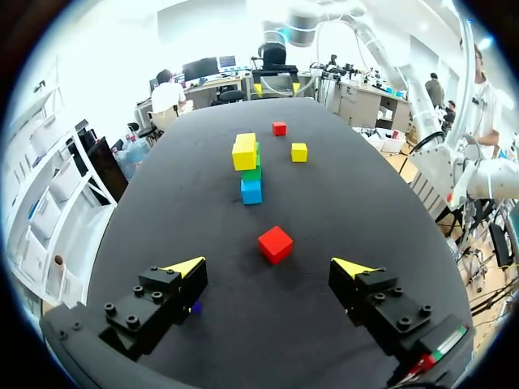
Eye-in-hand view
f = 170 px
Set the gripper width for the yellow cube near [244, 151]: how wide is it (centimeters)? 3.2 centimeters
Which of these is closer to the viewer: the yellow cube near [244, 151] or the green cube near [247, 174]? the yellow cube
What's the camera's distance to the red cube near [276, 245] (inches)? 7.6 inches
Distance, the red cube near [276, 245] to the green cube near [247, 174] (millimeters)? 123 millimeters
